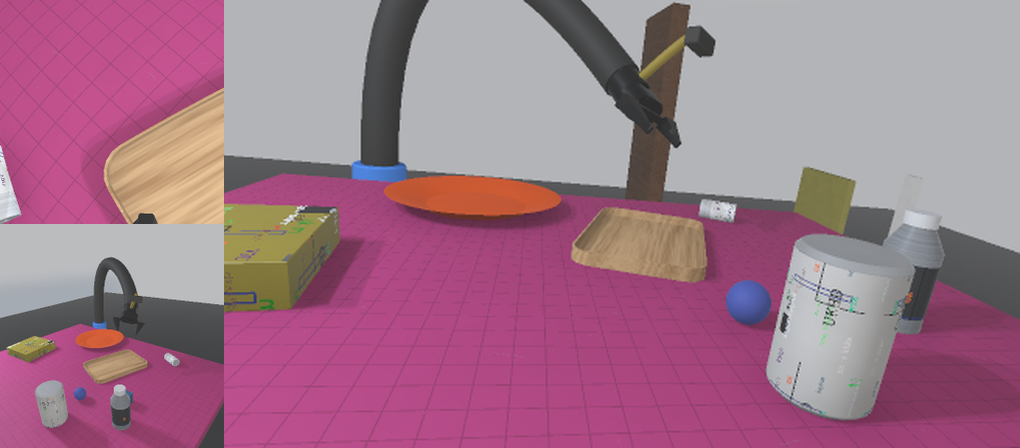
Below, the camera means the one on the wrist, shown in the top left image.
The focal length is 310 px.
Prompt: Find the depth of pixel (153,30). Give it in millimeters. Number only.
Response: 288

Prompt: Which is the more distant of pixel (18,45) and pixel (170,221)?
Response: pixel (18,45)

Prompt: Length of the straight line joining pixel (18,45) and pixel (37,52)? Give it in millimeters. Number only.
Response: 25

